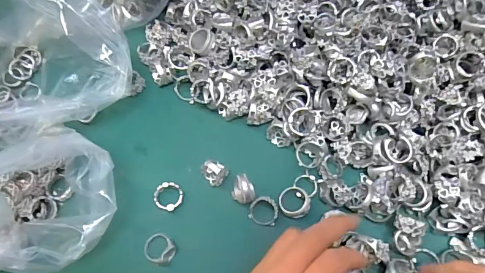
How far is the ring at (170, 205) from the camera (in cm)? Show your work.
Endpoints: (153, 196), (183, 196)
True size ~ 2.5 cm
Size in the image = 183 - 153 = 30 px
Focal length ~ 400 px
Depth = focal length * true size / size in the image = 400 * 2.5 / 30 = 33.3 cm
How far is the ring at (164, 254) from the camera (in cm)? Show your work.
Endpoints: (143, 249), (177, 249)
True size ~ 2.7 cm
Size in the image = 177 - 143 = 34 px
Depth = focal length * true size / size in the image = 400 * 2.7 / 34 = 31.8 cm
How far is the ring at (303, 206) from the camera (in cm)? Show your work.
Endpoints: (278, 202), (310, 202)
True size ~ 2.6 cm
Size in the image = 310 - 278 = 32 px
Depth = focal length * true size / size in the image = 400 * 2.6 / 32 = 32.5 cm
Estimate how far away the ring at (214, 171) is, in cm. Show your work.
Endpoints: (201, 165), (223, 180)
True size ~ 2.3 cm
Size in the image = sqrt((223 - 201)**2 + (180 - 165)**2) = 27 px
Depth = focal length * true size / size in the image = 400 * 2.3 / 27 = 34.1 cm
